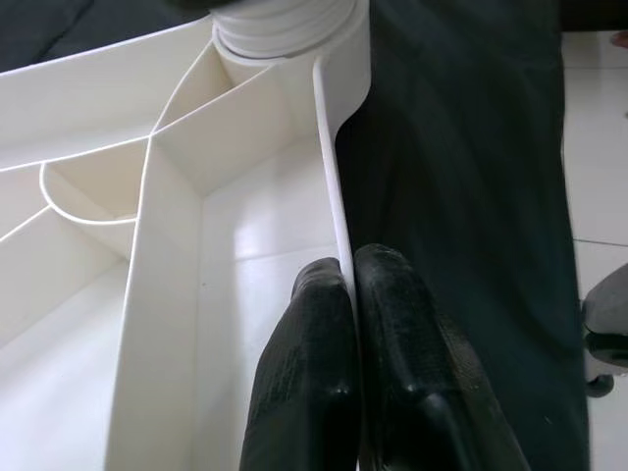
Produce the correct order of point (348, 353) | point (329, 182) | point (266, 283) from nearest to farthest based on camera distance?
point (348, 353)
point (329, 182)
point (266, 283)

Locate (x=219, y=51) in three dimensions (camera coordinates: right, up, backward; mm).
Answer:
(-42, 77, -167)

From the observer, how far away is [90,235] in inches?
6.42

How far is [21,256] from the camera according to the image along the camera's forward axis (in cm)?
15.3

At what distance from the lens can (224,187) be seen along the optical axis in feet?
0.572

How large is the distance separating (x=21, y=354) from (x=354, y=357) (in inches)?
6.46

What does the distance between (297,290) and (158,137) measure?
10.4 centimetres

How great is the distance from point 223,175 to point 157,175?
0.031 m

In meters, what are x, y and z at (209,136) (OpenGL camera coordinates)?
(-0.044, 0.039, -0.160)

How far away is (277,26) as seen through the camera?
0.138 metres

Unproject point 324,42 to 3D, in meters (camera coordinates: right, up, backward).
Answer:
(0.002, 0.070, -0.145)

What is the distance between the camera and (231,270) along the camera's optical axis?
149mm

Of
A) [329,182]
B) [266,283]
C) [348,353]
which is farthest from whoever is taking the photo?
[266,283]

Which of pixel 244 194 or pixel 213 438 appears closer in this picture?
pixel 213 438

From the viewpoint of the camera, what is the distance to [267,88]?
0.157m

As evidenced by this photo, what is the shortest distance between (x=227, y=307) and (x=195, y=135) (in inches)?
2.68

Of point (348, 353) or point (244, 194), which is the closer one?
point (348, 353)

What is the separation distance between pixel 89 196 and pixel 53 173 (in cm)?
1.6

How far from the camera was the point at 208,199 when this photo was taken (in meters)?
0.173

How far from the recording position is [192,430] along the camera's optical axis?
12.1cm

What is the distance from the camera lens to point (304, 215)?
0.504ft

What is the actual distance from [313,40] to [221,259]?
0.287 ft

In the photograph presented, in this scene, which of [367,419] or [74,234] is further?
[74,234]
